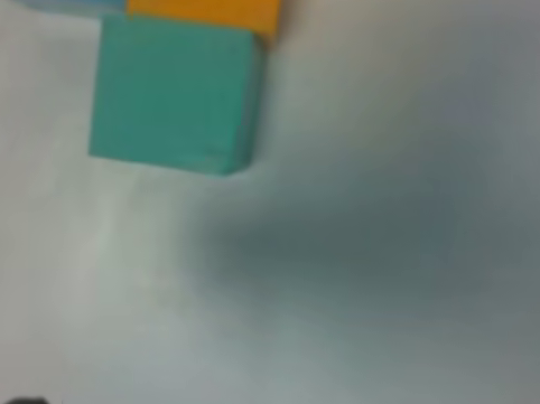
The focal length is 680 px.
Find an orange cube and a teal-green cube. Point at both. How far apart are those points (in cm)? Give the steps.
Orange cube: pixel (203, 6), depth ~ 17.5 cm
Teal-green cube: pixel (174, 92), depth ~ 17.8 cm
Difference in the image plane ~ 2.3 cm
Depth difference = 17.8 - 17.5 = 0.3 cm
Total distance = sqrt(difference in the image plane**2 + depth difference**2) = sqrt(2.3**2 + 0.3**2) = 2.3 cm
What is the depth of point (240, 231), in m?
0.22
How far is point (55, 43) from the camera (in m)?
0.21
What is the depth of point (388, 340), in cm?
22.7
